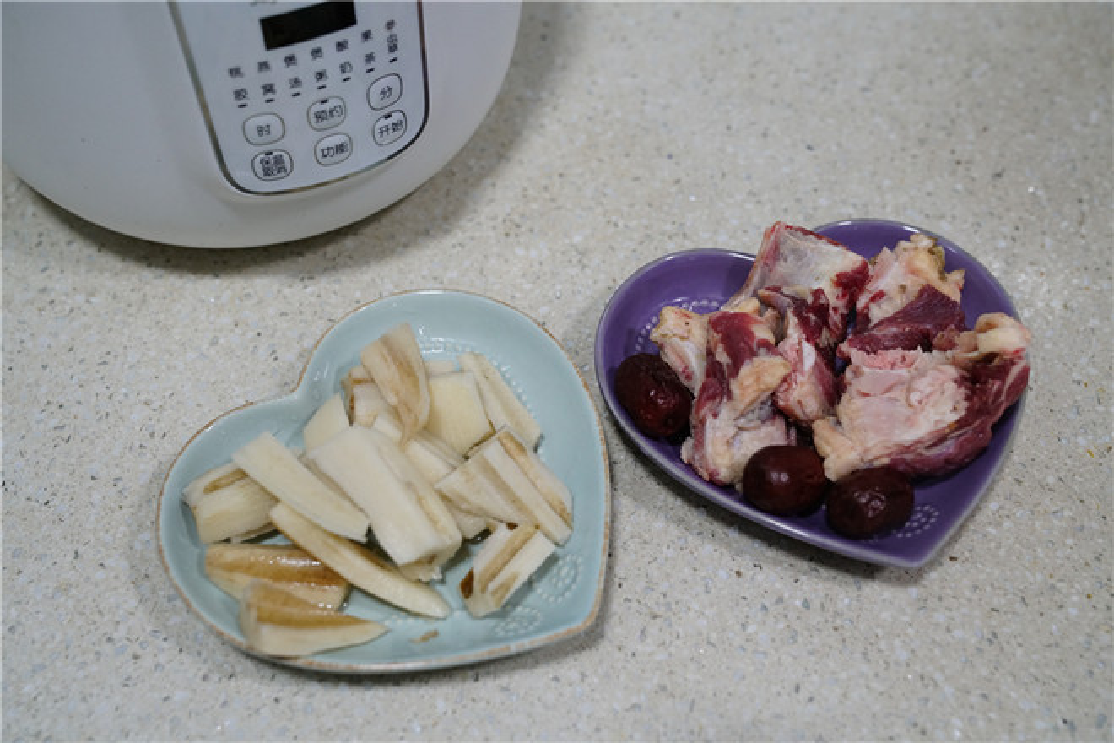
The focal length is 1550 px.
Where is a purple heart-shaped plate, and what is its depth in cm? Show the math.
Pixel: (724, 281)
Endpoints: (616, 291), (988, 487)
Apparent size = √((988 − 616)² + (487 − 291)²) = 420 px
Actual size ≈ 16.1 cm
Depth = focal length × actual size ÷ apparent size = 1550 × 16.1 ÷ 420 = 59.4 cm
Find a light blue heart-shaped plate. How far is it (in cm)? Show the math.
Pixel: (557, 446)
Endpoints: (159, 531), (605, 460)
Apparent size = √((605 − 159)² + (531 − 460)²) = 452 px
Actual size ≈ 16.2 cm
Depth = focal length × actual size ÷ apparent size = 1550 × 16.2 ÷ 452 = 55.6 cm
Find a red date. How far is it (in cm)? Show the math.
Pixel: (785, 480)
Endpoints: (743, 478), (827, 482)
Apparent size = √((827 − 743)² + (482 − 478)²) = 84 px
Actual size ≈ 2.9 cm
Depth = focal length × actual size ÷ apparent size = 1550 × 2.9 ÷ 84 = 53.5 cm
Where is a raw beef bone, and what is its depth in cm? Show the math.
Pixel: (925, 401)
Endpoints: (821, 455), (1030, 338)
Apparent size = √((1030 − 821)² + (455 − 338)²) = 240 px
Actual size ≈ 8.3 cm
Depth = focal length × actual size ÷ apparent size = 1550 × 8.3 ÷ 240 = 53.6 cm
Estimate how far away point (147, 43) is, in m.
0.50
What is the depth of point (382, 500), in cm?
52.5
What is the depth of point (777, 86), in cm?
72.8
